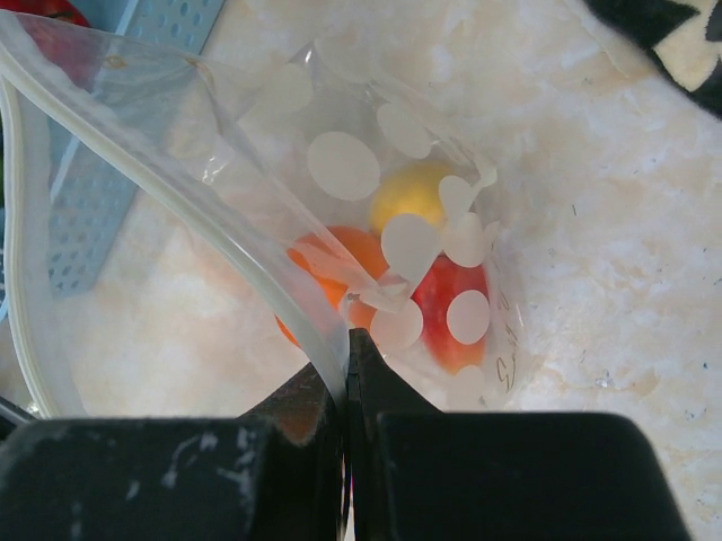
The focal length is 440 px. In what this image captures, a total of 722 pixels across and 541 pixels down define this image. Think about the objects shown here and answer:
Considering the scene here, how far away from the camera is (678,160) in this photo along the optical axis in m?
0.277

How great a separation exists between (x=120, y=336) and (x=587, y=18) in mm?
420

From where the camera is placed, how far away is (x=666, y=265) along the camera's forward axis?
28.5 cm

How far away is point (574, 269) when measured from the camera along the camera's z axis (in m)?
0.296

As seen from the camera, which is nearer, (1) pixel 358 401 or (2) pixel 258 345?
(1) pixel 358 401

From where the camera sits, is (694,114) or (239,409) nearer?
(694,114)

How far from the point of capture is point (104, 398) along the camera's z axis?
0.380 meters

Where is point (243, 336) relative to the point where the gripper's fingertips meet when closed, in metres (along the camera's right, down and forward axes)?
(-0.089, 0.029, 0.199)

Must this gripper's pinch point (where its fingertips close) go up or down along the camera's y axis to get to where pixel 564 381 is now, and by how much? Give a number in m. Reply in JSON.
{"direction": "down", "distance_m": 0.054}

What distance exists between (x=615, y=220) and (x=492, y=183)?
0.084 meters

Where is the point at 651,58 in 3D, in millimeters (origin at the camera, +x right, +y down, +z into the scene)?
(183, -136, 275)

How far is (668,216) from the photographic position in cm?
28.1

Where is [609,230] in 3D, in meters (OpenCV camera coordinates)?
(0.164, -0.029, 0.289)

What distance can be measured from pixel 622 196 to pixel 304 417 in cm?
28.7

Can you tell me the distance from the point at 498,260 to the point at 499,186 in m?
0.051

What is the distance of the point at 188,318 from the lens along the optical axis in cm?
35.6

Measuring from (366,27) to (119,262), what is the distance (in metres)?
0.267

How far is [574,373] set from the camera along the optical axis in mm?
302

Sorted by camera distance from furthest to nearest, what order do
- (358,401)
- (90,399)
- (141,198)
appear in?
1. (90,399)
2. (141,198)
3. (358,401)

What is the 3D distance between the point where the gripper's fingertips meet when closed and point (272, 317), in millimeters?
204

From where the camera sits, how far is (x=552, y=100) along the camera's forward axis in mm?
289

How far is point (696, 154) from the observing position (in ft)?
0.902

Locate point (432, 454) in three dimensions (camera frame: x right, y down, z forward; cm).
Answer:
(0.5, 1.3, 3.2)

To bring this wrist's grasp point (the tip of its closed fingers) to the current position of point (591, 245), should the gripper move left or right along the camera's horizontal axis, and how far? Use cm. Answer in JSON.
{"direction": "right", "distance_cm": 15.7}

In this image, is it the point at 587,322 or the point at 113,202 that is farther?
the point at 113,202

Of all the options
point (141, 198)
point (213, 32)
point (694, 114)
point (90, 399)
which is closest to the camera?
point (694, 114)
